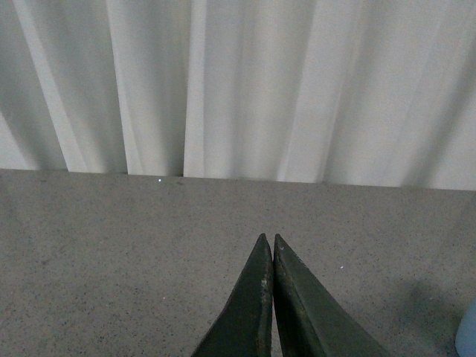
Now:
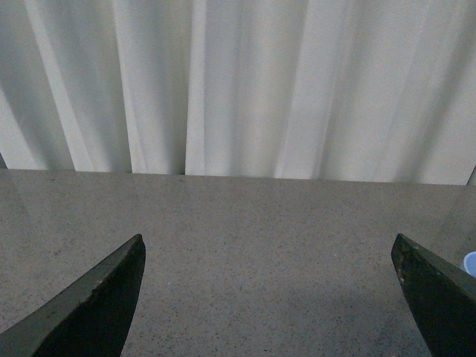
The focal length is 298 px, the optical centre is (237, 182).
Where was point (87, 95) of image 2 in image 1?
[79, 92]
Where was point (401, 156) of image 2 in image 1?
[411, 160]
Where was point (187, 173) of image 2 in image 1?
[186, 175]
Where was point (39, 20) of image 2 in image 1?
[25, 10]
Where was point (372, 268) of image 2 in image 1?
[382, 283]
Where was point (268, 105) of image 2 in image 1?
[272, 105]
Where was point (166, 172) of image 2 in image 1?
[164, 173]
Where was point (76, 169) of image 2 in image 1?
[69, 170]
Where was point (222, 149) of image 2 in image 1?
[223, 150]
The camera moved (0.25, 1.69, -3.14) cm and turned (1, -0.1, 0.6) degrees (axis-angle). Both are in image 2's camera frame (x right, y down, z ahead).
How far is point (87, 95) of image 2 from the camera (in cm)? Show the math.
In image 1: (79, 92)
Lens distortion: small
Corrected for the turn = (79, 92) rotated by (-1, 0.1, -0.6) degrees = (80, 99)
Parallax in x = 80 - 87 = -7 px, too small to triangulate
Depth by eye: about 58.5 cm
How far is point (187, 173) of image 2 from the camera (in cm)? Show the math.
In image 1: (186, 175)
Lens distortion: small
Corrected for the turn = (186, 175) rotated by (-1, 0.1, -0.6) degrees = (187, 181)
Parallax in y = 181 - 173 = 8 px, too small to triangulate
Depth by eye: about 68.8 cm
